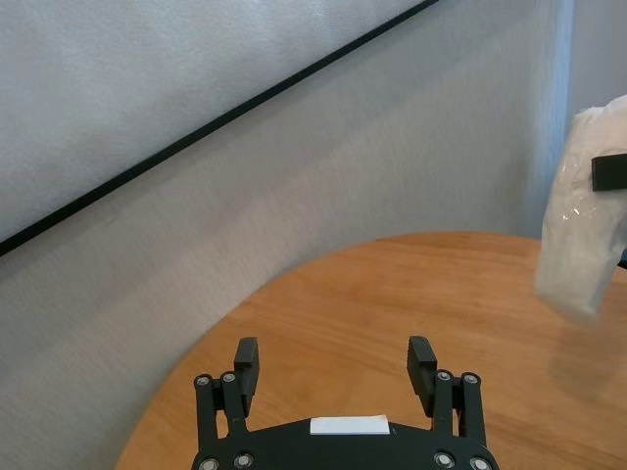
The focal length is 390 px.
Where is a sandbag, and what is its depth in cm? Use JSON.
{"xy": [587, 211], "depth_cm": 21.5}
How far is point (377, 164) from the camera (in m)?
0.675
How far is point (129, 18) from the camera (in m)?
0.383
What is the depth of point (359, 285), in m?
0.512
